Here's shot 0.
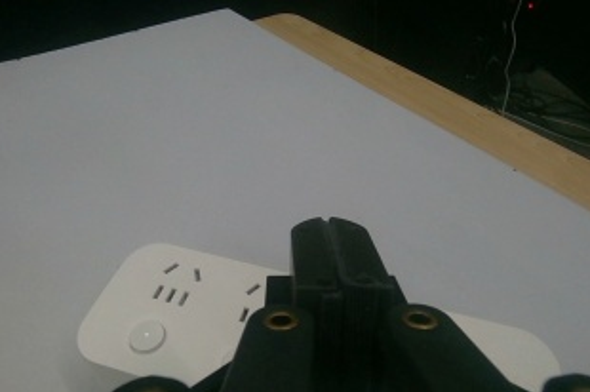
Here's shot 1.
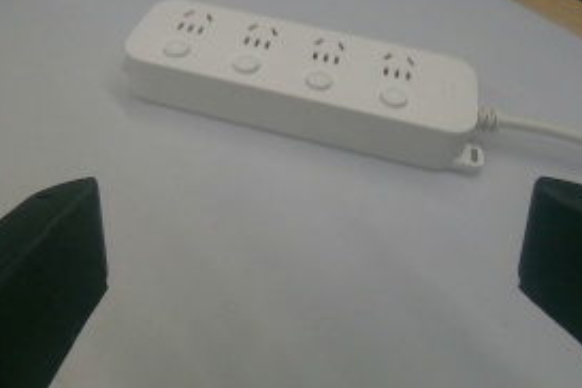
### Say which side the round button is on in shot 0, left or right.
Left

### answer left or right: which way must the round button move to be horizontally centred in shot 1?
Left

